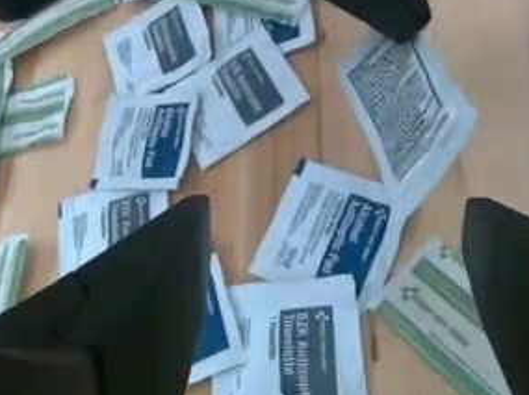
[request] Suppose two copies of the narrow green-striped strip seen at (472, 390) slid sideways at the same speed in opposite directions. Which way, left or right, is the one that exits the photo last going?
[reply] left
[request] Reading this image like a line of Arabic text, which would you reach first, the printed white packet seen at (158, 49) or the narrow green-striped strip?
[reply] the narrow green-striped strip
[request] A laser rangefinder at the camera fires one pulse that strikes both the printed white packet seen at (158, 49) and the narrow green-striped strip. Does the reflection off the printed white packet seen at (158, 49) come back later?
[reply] yes
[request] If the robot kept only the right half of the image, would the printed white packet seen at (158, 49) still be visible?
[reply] no
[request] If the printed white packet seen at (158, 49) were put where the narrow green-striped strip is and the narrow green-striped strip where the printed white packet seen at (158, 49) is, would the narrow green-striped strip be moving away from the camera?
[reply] yes
